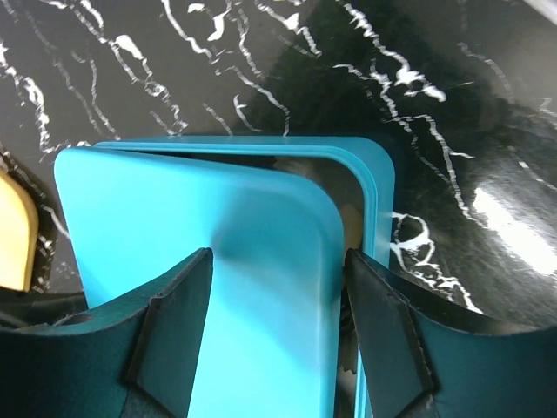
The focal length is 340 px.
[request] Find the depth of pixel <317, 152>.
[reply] Around 14.7 centimetres
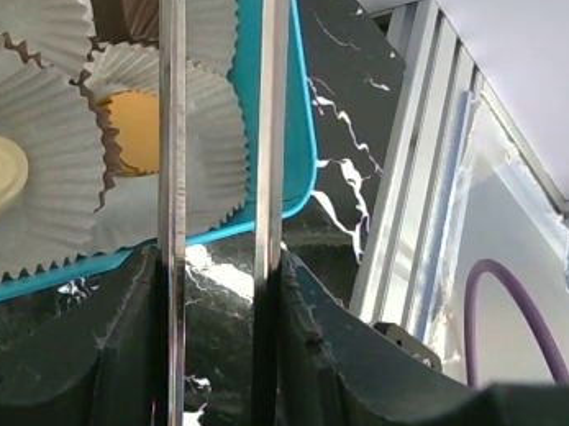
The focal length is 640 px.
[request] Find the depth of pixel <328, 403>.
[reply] Around 8.6 centimetres
